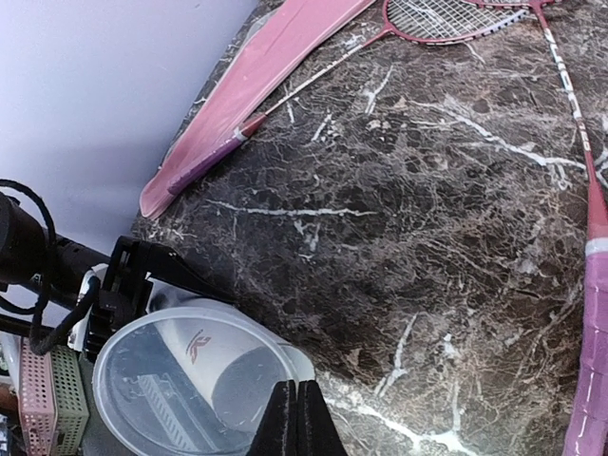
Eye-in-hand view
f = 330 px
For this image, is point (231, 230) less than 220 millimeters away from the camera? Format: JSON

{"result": false}

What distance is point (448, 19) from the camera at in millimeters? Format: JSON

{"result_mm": 289}

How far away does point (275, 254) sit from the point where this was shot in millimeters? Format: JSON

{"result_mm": 345}

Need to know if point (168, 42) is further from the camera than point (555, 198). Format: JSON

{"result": true}

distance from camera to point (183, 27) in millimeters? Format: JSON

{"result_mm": 627}

